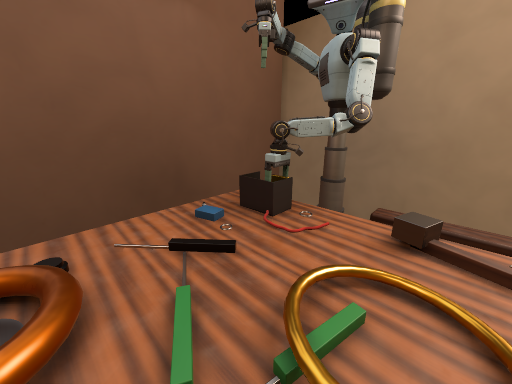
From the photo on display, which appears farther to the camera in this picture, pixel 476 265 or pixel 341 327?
pixel 476 265

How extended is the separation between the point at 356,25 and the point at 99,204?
1931 mm

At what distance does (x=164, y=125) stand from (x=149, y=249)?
1.458 m

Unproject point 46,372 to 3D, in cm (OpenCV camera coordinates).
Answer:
(-28.6, 24.7, 30.7)

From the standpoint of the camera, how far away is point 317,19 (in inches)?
91.61

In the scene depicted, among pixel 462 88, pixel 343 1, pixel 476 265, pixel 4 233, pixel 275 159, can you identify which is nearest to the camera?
pixel 476 265

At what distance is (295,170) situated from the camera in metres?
2.897

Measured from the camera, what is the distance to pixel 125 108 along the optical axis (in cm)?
159.3

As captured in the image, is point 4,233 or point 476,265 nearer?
point 476,265

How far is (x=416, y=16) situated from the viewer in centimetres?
179.9

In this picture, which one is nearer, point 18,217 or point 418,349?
point 418,349

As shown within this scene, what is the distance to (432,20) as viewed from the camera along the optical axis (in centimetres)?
174.0

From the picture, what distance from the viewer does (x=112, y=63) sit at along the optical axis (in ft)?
4.883

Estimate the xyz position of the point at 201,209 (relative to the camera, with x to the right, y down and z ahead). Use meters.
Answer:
(-0.199, 0.064, 0.822)

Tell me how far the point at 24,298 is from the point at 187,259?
30.9 cm

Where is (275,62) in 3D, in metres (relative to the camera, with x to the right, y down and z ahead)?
(0.225, -1.493, 2.592)

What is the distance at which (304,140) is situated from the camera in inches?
107.04

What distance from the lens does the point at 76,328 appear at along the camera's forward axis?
37.4 cm

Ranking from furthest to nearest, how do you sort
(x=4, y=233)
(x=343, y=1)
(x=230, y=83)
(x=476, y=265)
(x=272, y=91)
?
(x=272, y=91), (x=230, y=83), (x=4, y=233), (x=343, y=1), (x=476, y=265)

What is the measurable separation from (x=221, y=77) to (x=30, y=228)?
1.822 metres

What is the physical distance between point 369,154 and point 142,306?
234.8cm

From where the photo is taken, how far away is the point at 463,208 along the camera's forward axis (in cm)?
184.2

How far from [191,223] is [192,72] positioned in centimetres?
161.4
